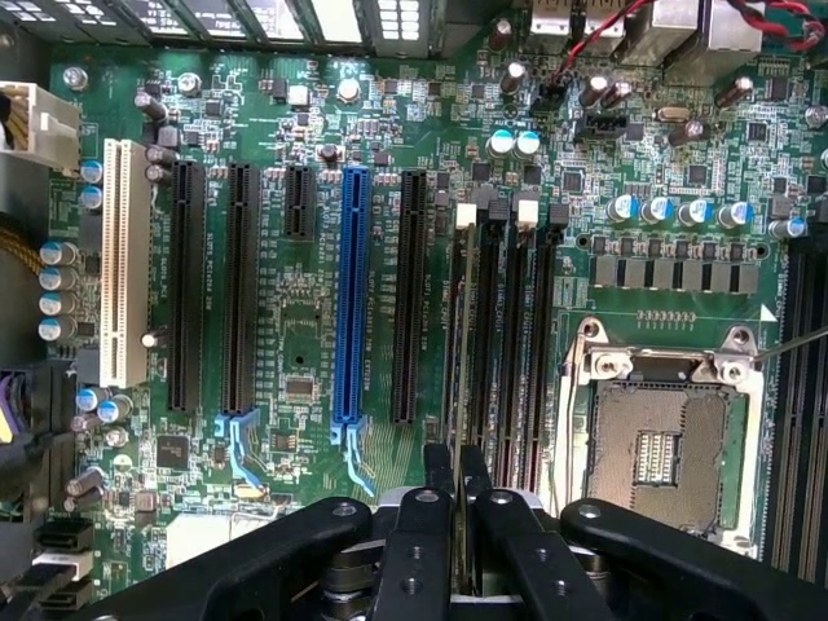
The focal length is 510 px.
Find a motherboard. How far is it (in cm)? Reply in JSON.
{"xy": [329, 265], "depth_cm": 18.9}
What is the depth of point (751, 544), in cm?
19.1
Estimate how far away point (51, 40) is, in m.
0.183
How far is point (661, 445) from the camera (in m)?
0.189
